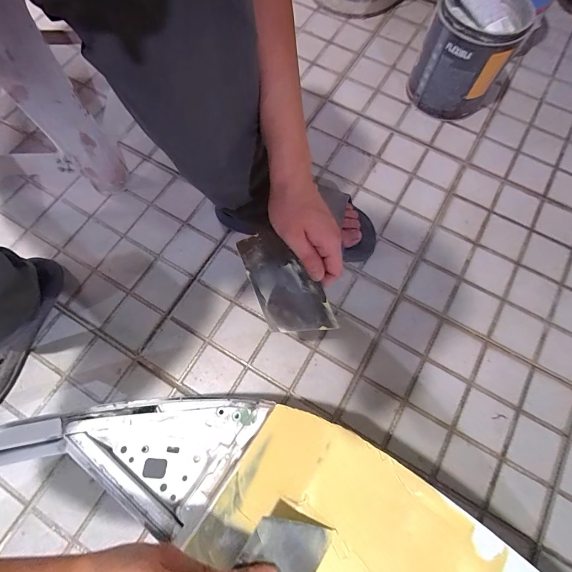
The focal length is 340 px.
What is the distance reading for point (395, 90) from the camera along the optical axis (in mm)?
725

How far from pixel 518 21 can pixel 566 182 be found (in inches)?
12.51

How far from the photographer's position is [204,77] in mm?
277

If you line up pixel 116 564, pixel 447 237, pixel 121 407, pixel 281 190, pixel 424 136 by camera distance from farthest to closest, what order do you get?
pixel 424 136 > pixel 447 237 > pixel 121 407 > pixel 281 190 > pixel 116 564

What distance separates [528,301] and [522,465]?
0.843 ft

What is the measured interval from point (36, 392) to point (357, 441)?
0.477 m

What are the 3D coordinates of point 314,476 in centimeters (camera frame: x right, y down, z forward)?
(2.7, 18.2, 32.8)

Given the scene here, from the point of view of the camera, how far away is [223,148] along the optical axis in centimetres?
37.3

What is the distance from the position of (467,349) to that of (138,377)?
511 millimetres

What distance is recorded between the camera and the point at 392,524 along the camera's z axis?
310 mm

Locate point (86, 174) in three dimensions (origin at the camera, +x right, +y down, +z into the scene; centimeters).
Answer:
(-34.5, -19.3, 59.4)

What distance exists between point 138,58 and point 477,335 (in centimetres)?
56.8

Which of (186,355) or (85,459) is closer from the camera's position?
(85,459)

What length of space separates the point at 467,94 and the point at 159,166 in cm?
58.8

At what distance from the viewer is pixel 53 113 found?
19.56 inches

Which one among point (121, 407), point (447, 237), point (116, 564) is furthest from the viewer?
point (447, 237)

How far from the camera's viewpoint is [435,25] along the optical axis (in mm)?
595

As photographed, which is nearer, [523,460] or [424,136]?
[523,460]

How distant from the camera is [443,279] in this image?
1.905 feet

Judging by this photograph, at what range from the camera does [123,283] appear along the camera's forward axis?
0.570 metres

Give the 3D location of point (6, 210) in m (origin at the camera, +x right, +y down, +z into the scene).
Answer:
(-0.503, -0.136, 0.618)

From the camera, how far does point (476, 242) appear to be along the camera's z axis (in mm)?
613
